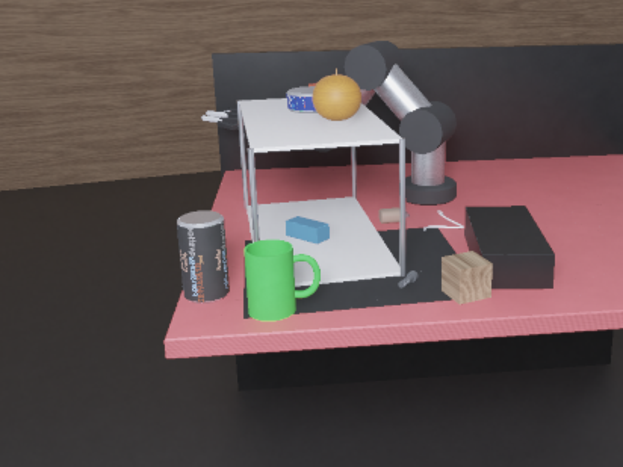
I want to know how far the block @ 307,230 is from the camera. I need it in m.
1.26 metres
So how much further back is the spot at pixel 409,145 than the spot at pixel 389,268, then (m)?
0.28 metres
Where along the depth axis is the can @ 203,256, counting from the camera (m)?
1.04 metres
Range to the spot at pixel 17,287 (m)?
2.67 metres
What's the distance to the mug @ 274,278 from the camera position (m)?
0.99 metres
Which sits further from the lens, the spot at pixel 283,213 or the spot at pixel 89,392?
the spot at pixel 89,392
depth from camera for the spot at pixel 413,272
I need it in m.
1.10 metres
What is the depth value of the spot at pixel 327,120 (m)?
1.20 metres
